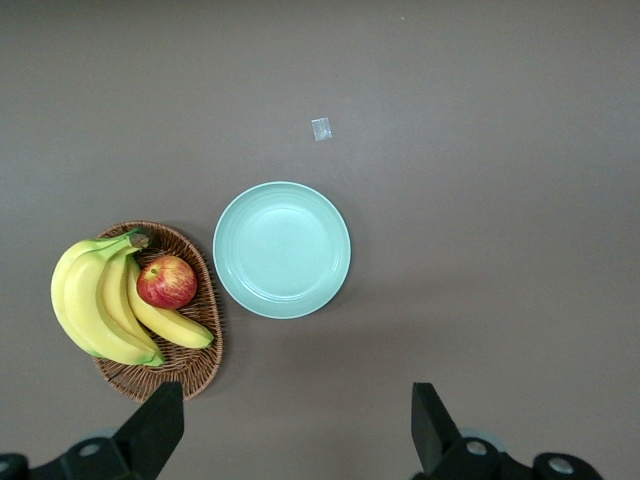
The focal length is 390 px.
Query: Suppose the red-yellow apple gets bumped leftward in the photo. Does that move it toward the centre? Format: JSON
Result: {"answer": "no"}
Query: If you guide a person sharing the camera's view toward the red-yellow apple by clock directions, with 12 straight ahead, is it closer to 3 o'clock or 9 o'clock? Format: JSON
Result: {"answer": "9 o'clock"}
